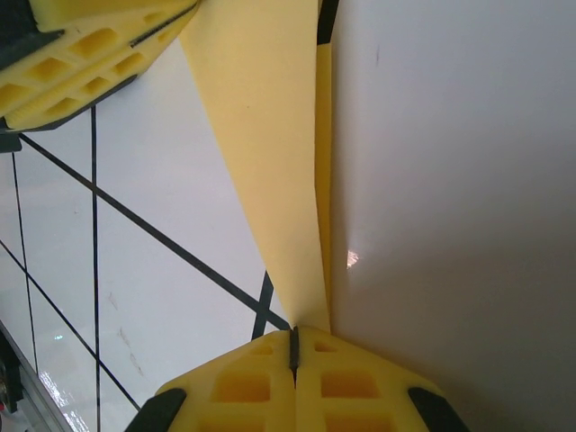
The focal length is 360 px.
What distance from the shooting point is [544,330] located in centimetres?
6.0

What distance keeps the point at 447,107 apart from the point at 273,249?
52mm

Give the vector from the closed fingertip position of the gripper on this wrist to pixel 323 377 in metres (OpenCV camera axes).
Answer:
(0.005, -0.003, -0.024)

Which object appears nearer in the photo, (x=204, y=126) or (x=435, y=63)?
(x=435, y=63)

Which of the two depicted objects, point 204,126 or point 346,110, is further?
point 204,126

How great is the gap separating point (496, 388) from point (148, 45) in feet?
0.370

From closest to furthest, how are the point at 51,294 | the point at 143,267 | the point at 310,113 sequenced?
the point at 310,113
the point at 143,267
the point at 51,294

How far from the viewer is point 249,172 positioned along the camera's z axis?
0.303 feet

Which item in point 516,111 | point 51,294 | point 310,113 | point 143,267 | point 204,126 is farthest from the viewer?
point 51,294

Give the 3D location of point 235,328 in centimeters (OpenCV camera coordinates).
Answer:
(-1.7, 3.4, 11.2)

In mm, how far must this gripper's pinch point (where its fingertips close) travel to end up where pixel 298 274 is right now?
21

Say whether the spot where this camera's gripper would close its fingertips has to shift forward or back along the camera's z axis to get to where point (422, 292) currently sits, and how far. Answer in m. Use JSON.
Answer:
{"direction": "back", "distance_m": 0.020}

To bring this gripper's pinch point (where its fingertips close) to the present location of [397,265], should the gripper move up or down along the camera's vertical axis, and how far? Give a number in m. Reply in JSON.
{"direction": "up", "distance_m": 0.025}

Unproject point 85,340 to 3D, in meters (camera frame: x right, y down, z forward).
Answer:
(-0.115, 0.068, 0.199)

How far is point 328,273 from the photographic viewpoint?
3.36 inches

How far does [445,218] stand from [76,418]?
28.4cm

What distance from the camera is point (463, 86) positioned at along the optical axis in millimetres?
60

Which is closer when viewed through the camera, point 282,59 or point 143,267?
point 282,59

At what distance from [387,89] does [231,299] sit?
0.075m

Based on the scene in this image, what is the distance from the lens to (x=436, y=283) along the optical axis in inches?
2.77

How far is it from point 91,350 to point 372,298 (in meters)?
0.182

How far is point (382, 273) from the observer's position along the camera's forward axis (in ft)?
0.253

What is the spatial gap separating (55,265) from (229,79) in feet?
0.579

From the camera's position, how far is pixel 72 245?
18.1 centimetres

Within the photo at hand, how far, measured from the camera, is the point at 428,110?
2.54 inches

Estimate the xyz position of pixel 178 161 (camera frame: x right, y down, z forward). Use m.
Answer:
(-0.035, -0.019, 0.113)

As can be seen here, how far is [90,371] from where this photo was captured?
0.205 m
